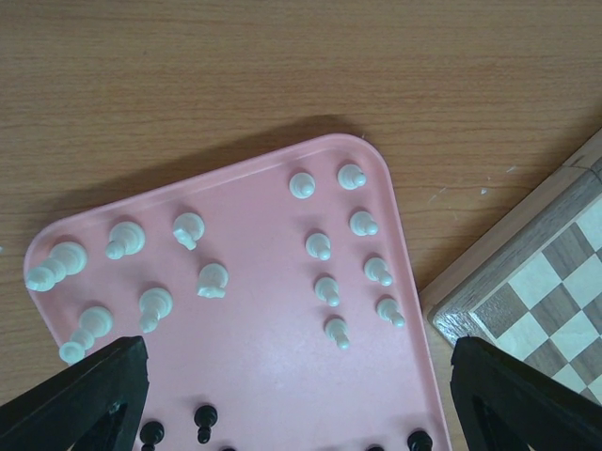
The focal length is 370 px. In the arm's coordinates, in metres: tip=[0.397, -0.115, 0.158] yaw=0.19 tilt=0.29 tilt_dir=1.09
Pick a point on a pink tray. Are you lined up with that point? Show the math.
Pink tray: at (249, 352)
Spot straight below the gripper: (259, 235)
Gap right in the picture ≈ -0.009 m
Gap up in the picture ≈ -0.082 m
Picture right, in the arm's axes = (cos(yaw), sin(yaw)) = (cos(0.19), sin(0.19)) = (0.982, 0.189)
Picture up, in the arm's axes = (-sin(yaw), cos(yaw)) = (-0.189, 0.982)
Move = gap right × picture right + gap up × picture up = -0.009 × (0.982, 0.189) + (-0.082) × (-0.189, 0.982) = (0.007, -0.082) m
Target = tip + move = (0.397, -0.115) + (0.007, -0.082) = (0.404, -0.197) m
Length of the move = √(0.007² + (-0.082)²) = 0.082 m
Lined up (within 0.02 m)? 0.082 ≥ 0.02, so no
